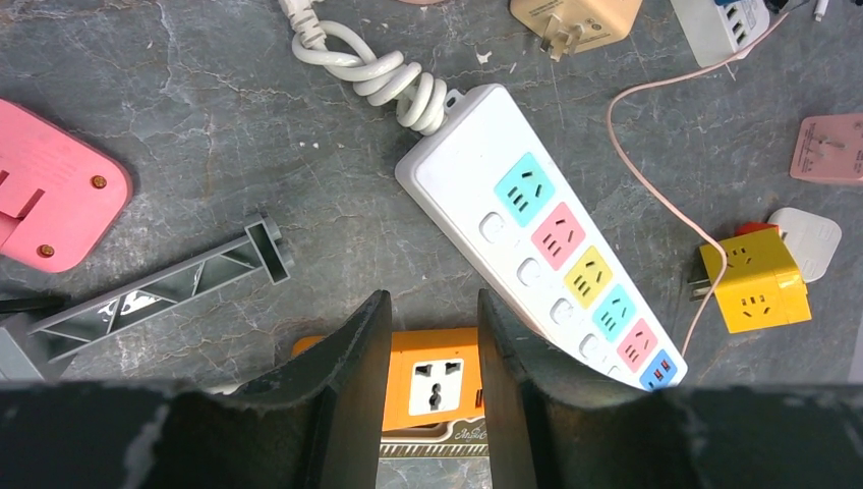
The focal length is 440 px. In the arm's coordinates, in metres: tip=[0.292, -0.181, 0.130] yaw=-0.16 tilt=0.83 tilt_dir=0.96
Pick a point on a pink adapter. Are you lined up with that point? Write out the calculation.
Pink adapter: at (56, 199)
Spot straight below the gripper: (345, 249)
Gap right in the picture ≈ -0.126 m
Gap up in the picture ≈ 0.033 m
Picture right, in the arm's axes = (cos(yaw), sin(yaw)) = (cos(-0.16), sin(-0.16)) = (0.987, -0.159)
Picture up, in the arm's axes = (-sin(yaw), cos(yaw)) = (0.159, 0.987)
Move = gap right × picture right + gap up × picture up = -0.126 × (0.987, -0.159) + 0.033 × (0.159, 0.987) = (-0.119, 0.053) m
Goal = tip + move = (0.292, -0.181) + (-0.119, 0.053) = (0.173, -0.128) m
Distance to move = √((-0.119)² + 0.053²) = 0.130 m
Lined up (within 0.02 m)? 0.130 ≥ 0.02, so no
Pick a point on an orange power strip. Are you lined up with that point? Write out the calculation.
Orange power strip: at (438, 378)
Spot straight below the gripper: (345, 249)
Gap right in the picture ≈ 0.045 m
Gap up in the picture ≈ -0.079 m
Picture right, in the arm's axes = (cos(yaw), sin(yaw)) = (cos(-0.16), sin(-0.16)) = (0.987, -0.159)
Picture up, in the arm's axes = (-sin(yaw), cos(yaw)) = (0.159, 0.987)
Move = gap right × picture right + gap up × picture up = 0.045 × (0.987, -0.159) + (-0.079) × (0.159, 0.987) = (0.032, -0.085) m
Goal = tip + move = (0.292, -0.181) + (0.032, -0.085) = (0.324, -0.266) m
Distance to move = √(0.032² + (-0.085)²) = 0.091 m
Lined up (within 0.02 m)? 0.091 ≥ 0.02, so no
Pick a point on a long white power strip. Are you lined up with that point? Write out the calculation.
Long white power strip: at (539, 229)
Spot straight below the gripper: (345, 249)
Gap right in the picture ≈ 0.116 m
Gap up in the picture ≈ 0.008 m
Picture right, in the arm's axes = (cos(yaw), sin(yaw)) = (cos(-0.16), sin(-0.16)) = (0.987, -0.159)
Picture up, in the arm's axes = (-sin(yaw), cos(yaw)) = (0.159, 0.987)
Move = gap right × picture right + gap up × picture up = 0.116 × (0.987, -0.159) + 0.008 × (0.159, 0.987) = (0.116, -0.011) m
Goal = tip + move = (0.292, -0.181) + (0.116, -0.011) = (0.408, -0.192) m
Distance to move = √(0.116² + (-0.011)²) = 0.117 m
Lined up (within 0.02 m)? 0.117 ≥ 0.02, so no
